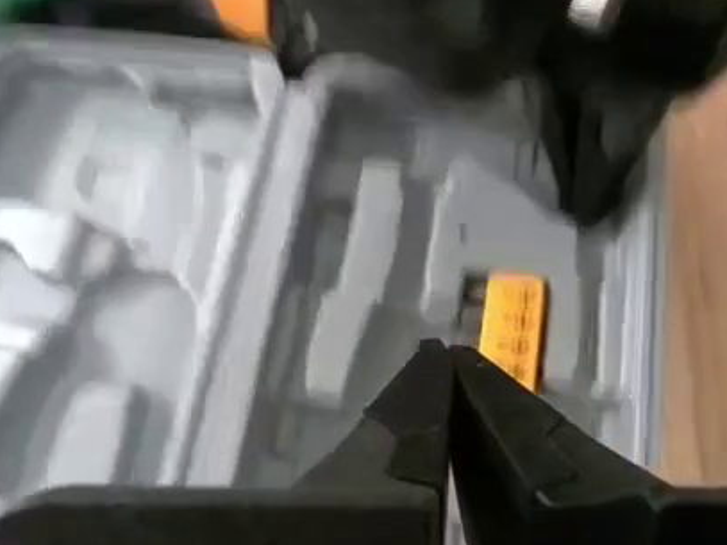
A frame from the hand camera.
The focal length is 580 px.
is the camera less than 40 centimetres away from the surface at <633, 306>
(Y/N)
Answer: Y
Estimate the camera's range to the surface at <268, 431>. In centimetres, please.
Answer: 17.1 centimetres
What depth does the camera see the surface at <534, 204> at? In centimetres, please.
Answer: 19.1 centimetres
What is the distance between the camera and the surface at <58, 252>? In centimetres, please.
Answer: 19.7 centimetres
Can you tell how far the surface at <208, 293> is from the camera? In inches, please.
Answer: 7.3 inches
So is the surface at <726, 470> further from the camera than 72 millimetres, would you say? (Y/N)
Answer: Y
